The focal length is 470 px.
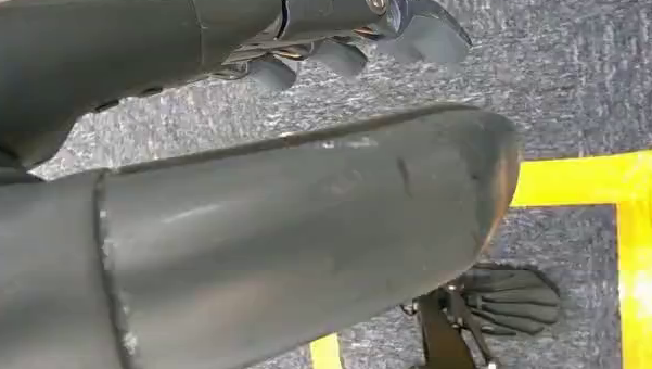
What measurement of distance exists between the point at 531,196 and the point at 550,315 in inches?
6.49

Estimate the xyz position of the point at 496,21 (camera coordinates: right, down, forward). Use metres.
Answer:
(0.221, -0.212, 0.584)

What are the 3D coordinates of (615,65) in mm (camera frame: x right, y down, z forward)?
(344, -141, 526)

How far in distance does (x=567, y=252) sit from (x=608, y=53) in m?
0.256

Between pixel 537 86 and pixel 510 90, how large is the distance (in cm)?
3.4

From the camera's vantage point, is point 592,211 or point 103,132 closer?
point 592,211

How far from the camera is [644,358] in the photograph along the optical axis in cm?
57.7

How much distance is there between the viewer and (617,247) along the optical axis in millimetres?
566

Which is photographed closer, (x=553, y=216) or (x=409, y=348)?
(x=553, y=216)

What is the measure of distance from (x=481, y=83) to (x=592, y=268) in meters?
0.283

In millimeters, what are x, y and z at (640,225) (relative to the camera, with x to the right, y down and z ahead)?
(386, 50, 548)

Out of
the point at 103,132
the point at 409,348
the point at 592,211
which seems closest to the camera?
the point at 592,211

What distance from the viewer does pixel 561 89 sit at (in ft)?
1.841

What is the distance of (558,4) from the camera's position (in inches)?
21.43

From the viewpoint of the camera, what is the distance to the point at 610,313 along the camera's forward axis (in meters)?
0.587

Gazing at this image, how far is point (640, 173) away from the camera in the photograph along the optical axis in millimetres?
536

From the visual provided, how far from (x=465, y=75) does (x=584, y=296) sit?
1.095ft

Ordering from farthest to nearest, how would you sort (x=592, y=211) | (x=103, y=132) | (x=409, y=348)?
(x=103, y=132), (x=409, y=348), (x=592, y=211)

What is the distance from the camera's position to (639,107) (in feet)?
1.717

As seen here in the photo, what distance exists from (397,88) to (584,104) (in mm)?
250

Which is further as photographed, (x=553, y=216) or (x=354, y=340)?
(x=354, y=340)

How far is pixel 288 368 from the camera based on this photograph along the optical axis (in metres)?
0.906

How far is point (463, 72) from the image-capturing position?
24.39 inches
